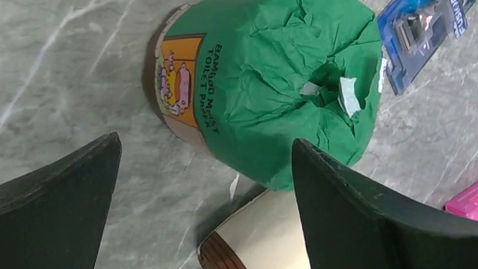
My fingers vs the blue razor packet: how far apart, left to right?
Probably 225 mm right.
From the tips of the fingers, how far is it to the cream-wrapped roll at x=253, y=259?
It measures 139 mm.
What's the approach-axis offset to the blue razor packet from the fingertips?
Estimated 239 mm.
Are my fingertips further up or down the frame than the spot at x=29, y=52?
The fingertips are further down in the frame.
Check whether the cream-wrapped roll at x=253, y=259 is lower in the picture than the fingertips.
Yes.
